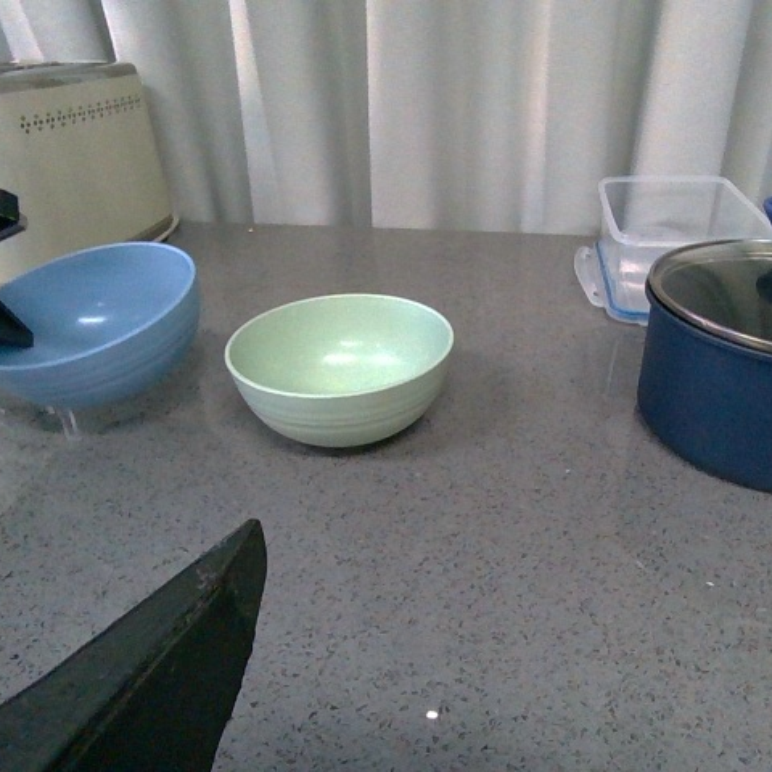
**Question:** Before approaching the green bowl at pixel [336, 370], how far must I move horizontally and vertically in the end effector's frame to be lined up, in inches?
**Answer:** 3.7 inches to the left, then 5.3 inches down.

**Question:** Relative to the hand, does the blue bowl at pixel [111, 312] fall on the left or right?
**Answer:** Left.

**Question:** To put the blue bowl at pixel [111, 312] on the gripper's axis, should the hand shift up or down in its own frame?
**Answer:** Down.

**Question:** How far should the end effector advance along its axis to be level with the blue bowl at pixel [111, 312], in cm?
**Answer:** Approximately 33.9 centimeters.

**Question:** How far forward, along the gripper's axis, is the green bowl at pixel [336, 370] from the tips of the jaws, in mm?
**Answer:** Approximately 308 millimeters.

